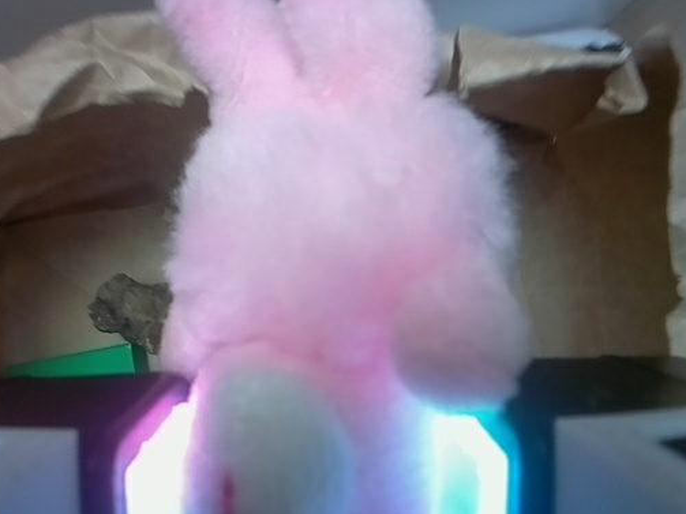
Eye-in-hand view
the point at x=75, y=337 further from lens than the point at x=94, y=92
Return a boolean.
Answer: true
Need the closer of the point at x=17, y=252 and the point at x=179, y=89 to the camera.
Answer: point at x=179, y=89
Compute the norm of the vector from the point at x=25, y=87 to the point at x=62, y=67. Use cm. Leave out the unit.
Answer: 1.0
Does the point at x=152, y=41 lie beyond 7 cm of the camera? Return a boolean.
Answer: true
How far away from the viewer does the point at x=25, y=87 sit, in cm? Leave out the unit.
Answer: 9.4
